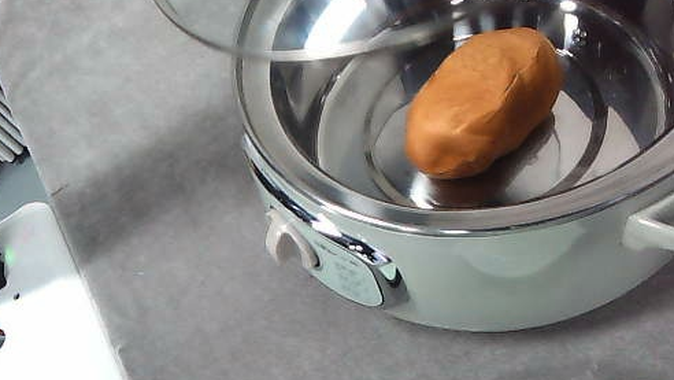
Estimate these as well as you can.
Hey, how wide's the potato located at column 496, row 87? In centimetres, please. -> 5.9
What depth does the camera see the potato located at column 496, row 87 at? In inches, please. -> 12.0
